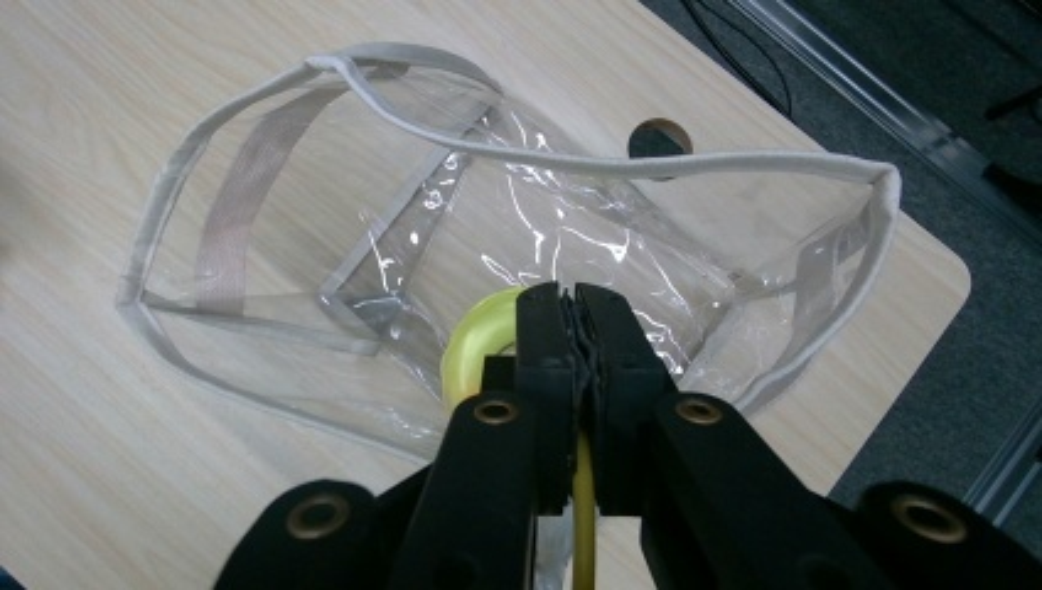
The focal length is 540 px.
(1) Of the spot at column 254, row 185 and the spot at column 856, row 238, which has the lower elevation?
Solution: spot at column 254, row 185
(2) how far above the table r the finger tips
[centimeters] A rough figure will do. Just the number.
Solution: 27
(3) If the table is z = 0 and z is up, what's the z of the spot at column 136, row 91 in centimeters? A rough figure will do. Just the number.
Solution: 0
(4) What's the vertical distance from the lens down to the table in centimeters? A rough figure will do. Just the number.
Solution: 38
